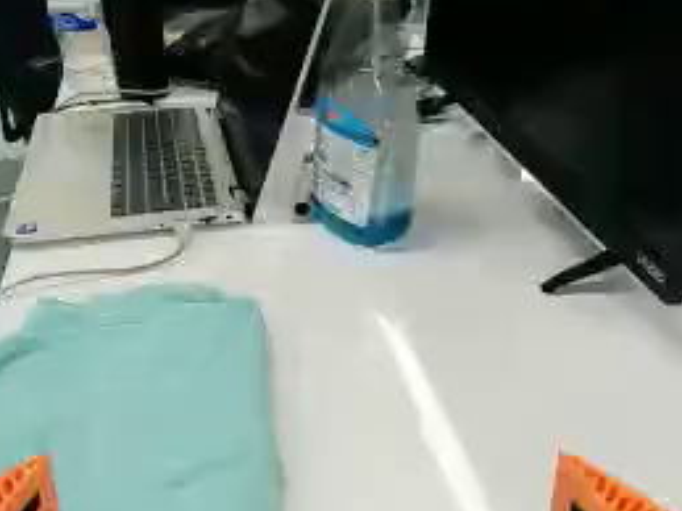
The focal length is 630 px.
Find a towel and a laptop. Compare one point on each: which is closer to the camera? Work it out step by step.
Towel: pixel (138, 388), depth ≈ 41.7 cm
Laptop: pixel (183, 161), depth ≈ 68.9 cm
Depths: 41.7 < 68.9
Closer: towel
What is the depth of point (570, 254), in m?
0.565
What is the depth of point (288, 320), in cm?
49.0
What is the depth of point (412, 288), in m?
0.521
